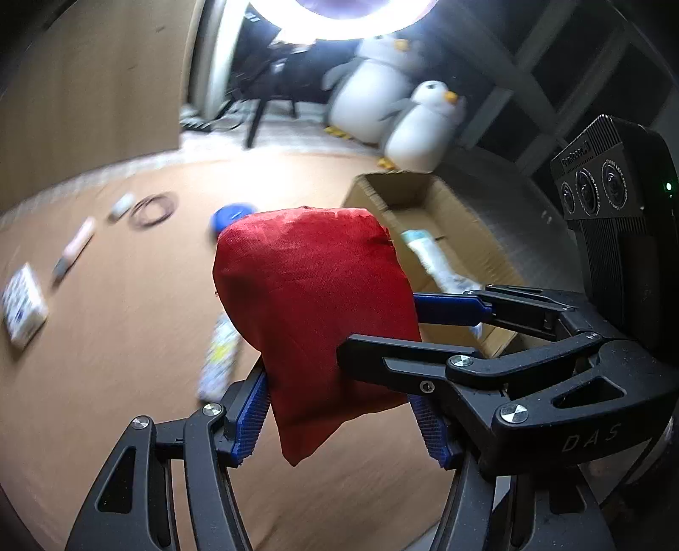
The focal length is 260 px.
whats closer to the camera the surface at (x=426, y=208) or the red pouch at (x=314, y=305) red pouch at (x=314, y=305)
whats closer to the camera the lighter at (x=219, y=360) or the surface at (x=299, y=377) surface at (x=299, y=377)
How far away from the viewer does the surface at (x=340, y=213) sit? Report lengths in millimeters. 123
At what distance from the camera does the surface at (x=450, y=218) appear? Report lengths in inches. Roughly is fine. 15
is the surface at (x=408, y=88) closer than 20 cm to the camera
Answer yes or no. No.
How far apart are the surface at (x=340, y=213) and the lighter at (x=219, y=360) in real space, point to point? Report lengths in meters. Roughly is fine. 0.15
